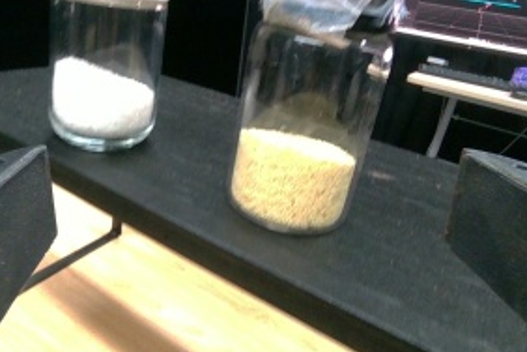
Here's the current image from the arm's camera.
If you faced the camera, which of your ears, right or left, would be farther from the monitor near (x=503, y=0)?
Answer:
right
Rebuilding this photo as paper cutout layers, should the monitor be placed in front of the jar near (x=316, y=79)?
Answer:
no
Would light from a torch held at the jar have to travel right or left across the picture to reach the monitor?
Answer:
right
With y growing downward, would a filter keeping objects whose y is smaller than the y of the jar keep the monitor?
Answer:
yes
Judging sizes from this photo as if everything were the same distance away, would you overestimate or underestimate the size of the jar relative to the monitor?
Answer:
overestimate
